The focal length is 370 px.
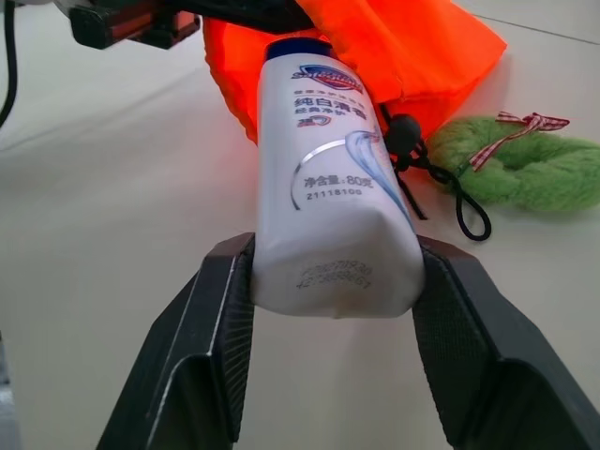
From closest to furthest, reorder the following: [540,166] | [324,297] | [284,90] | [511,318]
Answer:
[511,318]
[324,297]
[284,90]
[540,166]

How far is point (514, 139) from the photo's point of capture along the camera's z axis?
0.580 feet

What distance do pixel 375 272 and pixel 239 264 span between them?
0.096 feet

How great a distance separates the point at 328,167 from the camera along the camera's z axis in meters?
0.085

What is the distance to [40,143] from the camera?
26.2 centimetres

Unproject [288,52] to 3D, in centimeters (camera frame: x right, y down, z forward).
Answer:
(-0.3, -6.5, 13.9)

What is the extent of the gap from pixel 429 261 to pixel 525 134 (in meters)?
0.138

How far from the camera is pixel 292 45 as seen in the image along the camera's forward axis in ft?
0.459

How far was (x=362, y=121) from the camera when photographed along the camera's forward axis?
110mm

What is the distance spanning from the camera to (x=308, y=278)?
8.1cm

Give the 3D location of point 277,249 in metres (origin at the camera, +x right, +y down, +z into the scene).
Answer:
(-0.004, 0.005, 0.078)

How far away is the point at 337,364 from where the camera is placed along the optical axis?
3.90 inches

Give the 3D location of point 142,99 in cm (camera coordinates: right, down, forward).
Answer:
(-11.8, -9.7, 28.5)

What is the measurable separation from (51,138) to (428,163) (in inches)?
10.18

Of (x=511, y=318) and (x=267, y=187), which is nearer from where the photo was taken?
(x=511, y=318)

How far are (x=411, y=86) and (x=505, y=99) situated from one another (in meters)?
0.112

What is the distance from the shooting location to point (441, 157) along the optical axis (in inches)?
6.98

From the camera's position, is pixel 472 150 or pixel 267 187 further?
pixel 472 150

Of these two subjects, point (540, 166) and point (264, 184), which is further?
point (540, 166)

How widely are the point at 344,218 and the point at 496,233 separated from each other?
0.359 ft

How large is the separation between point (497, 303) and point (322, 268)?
0.109 ft

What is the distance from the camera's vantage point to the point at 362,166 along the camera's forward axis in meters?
0.087

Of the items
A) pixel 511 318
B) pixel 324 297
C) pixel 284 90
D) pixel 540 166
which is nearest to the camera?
pixel 511 318
